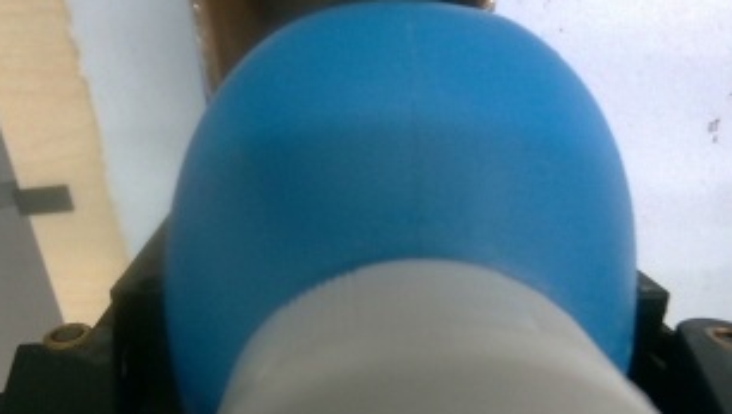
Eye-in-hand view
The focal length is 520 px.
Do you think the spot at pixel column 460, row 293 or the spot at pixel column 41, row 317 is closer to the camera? Of the spot at pixel column 41, row 317 and the spot at pixel column 460, row 293, the one nearer the lens is the spot at pixel column 460, row 293.
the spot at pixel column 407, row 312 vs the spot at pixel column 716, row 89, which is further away In this photo, of the spot at pixel column 407, row 312 and the spot at pixel column 716, row 89, the more distant one is the spot at pixel column 716, row 89.
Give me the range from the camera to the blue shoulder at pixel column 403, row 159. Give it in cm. The estimated depth of the blue shoulder at pixel column 403, row 159 from the camera is 8.2 centimetres.
